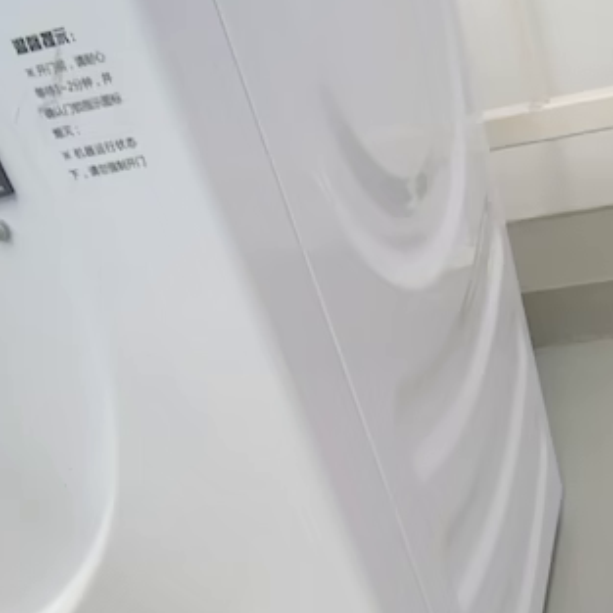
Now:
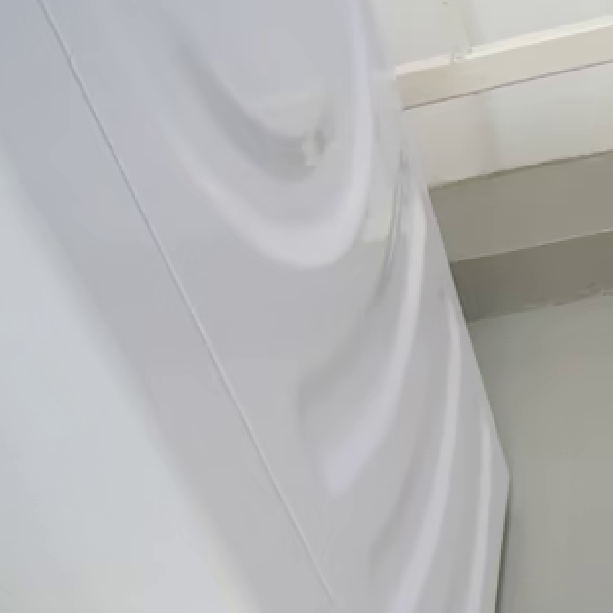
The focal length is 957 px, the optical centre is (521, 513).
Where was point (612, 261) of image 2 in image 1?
out of view
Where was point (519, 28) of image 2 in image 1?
[594, 81]
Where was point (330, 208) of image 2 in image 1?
[429, 239]
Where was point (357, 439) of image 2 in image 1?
[440, 438]
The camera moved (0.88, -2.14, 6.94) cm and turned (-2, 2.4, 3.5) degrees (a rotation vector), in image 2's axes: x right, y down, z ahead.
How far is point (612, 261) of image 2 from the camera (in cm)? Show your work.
Match in image 1: out of view, so can't triangulate
Estimated depth: about 103.8 cm
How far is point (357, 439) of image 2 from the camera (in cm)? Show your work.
Match in image 1: (440, 438)
Lens distortion: small
Without the rotation = (440, 438) rotated by (2, -2.4, -3.5) degrees = (394, 410)
Parallax in x = 394 - 357 = 37 px
Pixels from centre = 394 - 521 = -127 px
Depth = (focal length * move right - pixels from centre * move ahead) / parallax = (957 * 0.88 - (-127) * 6.94) / 37 = (842.16 - (-881.38)) / 37 = 1723.54 / 37 = 46.6 cm
